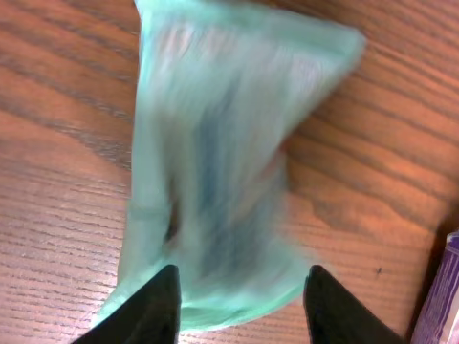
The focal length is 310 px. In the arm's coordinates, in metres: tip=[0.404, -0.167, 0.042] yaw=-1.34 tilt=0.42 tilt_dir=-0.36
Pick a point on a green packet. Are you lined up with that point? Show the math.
Green packet: at (245, 62)
Where the gripper would land: (213, 235)
Error right in the image ≈ 0.013 m
Error up in the image ≈ 0.076 m
Image right, in the arm's axes = (cos(yaw), sin(yaw)) = (cos(-1.34), sin(-1.34)) = (0.229, -0.973)
Image up, in the arm's axes = (-sin(yaw), cos(yaw)) = (0.973, 0.229)
Move = error right · image right + error up · image up = 0.013 · (0.229, -0.973) + 0.076 · (0.973, 0.229) = (0.077, 0.005) m
Target = tip + move = (0.404, -0.167) + (0.077, 0.005) = (0.481, -0.162) m
Length of the move = √(0.077² + 0.005²) = 0.077 m
Lined up (within 0.02 m)? 0.077 ≥ 0.02, so no
